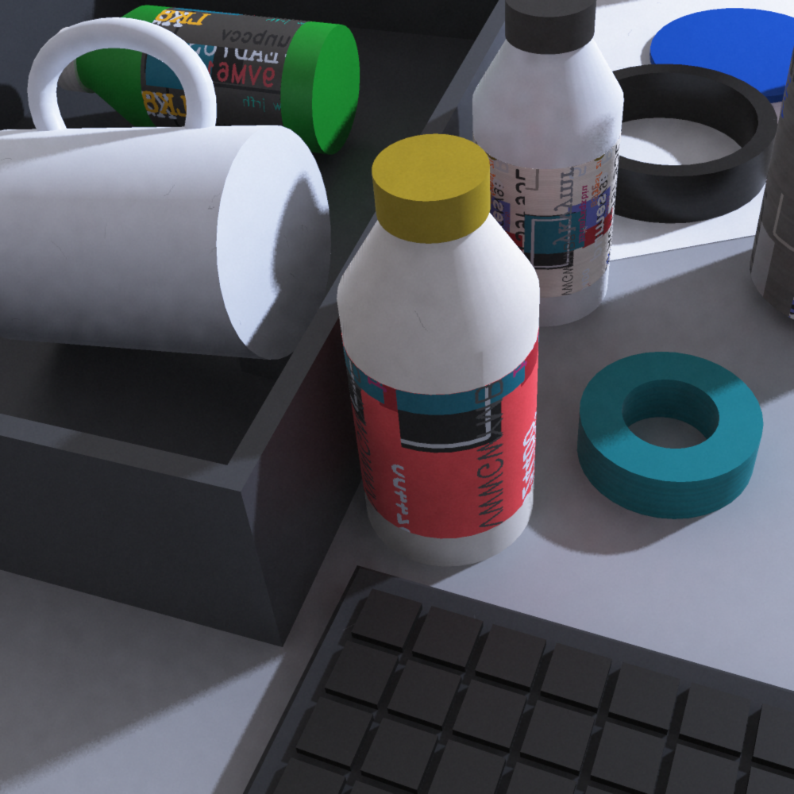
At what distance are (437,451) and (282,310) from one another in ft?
0.314

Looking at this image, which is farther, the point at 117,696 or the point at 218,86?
the point at 218,86

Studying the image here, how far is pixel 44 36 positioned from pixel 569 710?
44.7cm

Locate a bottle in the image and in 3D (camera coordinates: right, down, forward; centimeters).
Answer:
[441,358], at (1.2, -1.0, 28.7)

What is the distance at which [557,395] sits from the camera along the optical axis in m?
0.403

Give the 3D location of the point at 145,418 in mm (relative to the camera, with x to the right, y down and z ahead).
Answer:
(-93, 8, 404)

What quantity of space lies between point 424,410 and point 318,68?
0.230 m

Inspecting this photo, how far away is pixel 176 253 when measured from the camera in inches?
13.53

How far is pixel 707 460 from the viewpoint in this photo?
0.351m

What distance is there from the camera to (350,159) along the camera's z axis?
51.4 centimetres

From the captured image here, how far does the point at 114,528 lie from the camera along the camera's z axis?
1.043ft

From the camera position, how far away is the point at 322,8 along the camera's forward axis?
1.981ft

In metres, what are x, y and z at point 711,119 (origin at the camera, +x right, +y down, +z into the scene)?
(0.148, -0.131, 0.515)

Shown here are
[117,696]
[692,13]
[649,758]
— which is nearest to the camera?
[649,758]

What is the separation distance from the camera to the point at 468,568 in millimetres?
351

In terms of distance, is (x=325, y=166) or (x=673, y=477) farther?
(x=325, y=166)

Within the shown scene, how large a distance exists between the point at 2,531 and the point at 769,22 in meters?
0.462

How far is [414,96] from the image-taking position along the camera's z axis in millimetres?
550
